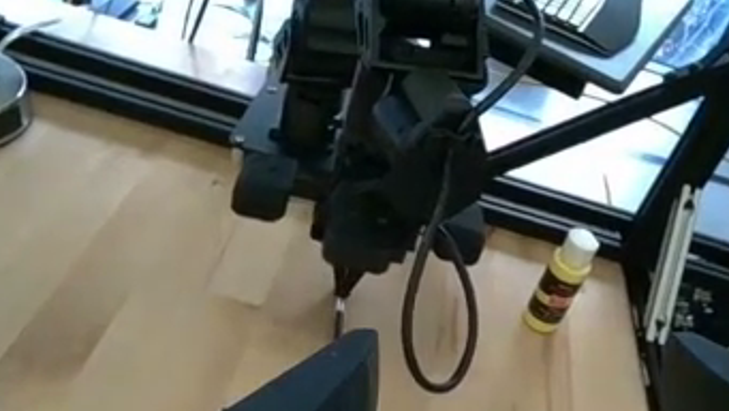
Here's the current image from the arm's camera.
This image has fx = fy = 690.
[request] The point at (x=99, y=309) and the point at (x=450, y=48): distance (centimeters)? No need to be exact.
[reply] Roughly 31 centimeters.
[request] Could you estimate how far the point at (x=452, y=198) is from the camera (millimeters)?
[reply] Roughly 421 millimeters.
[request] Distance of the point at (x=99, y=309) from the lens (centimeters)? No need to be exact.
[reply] Roughly 52 centimeters.
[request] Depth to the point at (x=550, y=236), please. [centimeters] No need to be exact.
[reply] Roughly 70 centimeters.
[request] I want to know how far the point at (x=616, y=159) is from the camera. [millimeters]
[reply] Roughly 855 millimeters.
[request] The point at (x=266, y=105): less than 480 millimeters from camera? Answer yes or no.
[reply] No.
